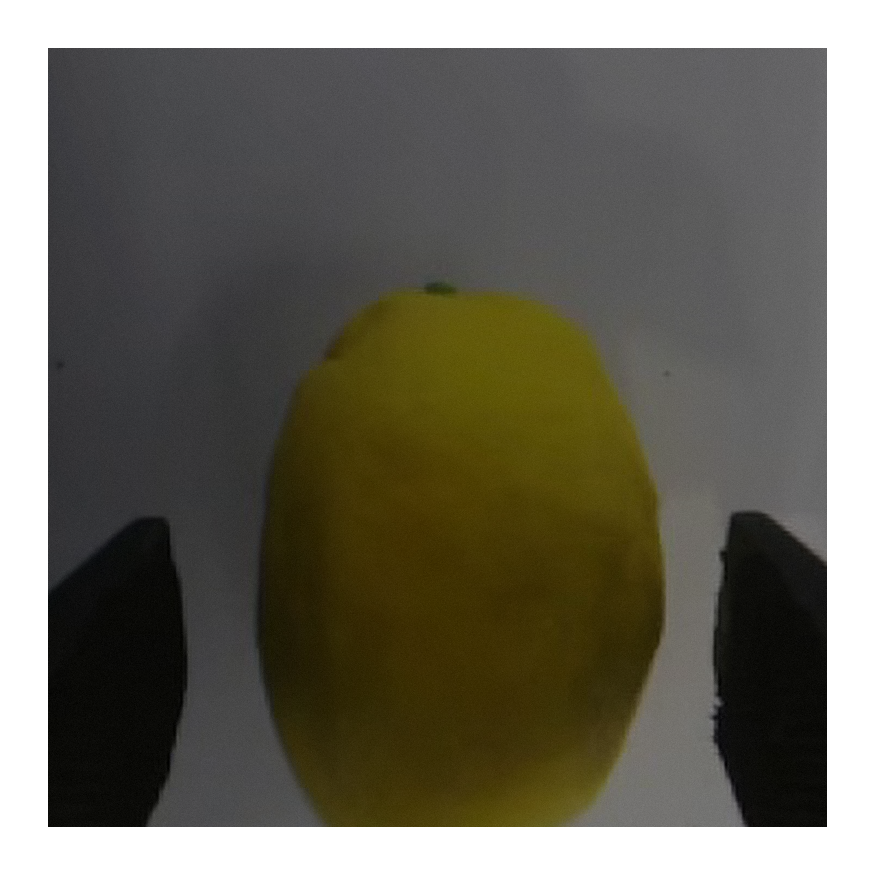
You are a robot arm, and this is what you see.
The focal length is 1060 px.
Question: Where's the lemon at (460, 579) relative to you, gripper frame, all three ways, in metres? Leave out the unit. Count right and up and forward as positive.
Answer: (+0.002, +0.009, -0.011)

